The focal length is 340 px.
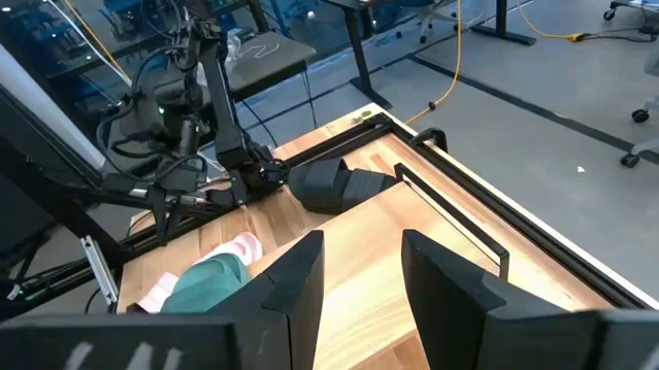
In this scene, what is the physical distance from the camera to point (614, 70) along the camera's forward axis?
2322 mm

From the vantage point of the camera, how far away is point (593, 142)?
1865 millimetres

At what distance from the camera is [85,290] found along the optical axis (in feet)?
2.562

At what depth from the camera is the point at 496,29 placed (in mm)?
3339

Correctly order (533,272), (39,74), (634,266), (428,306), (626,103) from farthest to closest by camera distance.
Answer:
1. (39,74)
2. (626,103)
3. (634,266)
4. (533,272)
5. (428,306)

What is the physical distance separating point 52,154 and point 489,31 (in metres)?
4.185

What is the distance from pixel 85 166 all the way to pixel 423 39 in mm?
3628

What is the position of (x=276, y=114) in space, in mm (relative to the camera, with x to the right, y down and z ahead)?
(-516, -689, 3318)

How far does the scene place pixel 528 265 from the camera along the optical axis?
49.8 centimetres

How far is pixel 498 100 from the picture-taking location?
96.61 inches

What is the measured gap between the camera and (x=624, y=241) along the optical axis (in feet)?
4.578

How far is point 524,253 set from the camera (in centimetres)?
51.6

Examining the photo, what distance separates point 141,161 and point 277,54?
0.867 metres

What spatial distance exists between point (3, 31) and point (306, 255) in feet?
13.586

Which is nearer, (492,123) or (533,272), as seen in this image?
(533,272)

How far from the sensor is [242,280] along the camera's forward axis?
391 mm

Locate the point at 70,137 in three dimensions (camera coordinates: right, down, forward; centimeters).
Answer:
(-236.2, -43.2, 307.6)

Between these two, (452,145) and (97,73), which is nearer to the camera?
(452,145)

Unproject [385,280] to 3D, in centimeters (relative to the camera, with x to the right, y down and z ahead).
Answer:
(6.5, 11.1, 38.6)

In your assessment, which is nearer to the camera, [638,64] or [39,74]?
[638,64]

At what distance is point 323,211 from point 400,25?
4.140 meters

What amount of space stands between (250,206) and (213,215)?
90 millimetres

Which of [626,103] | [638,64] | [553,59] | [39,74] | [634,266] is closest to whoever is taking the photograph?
[634,266]
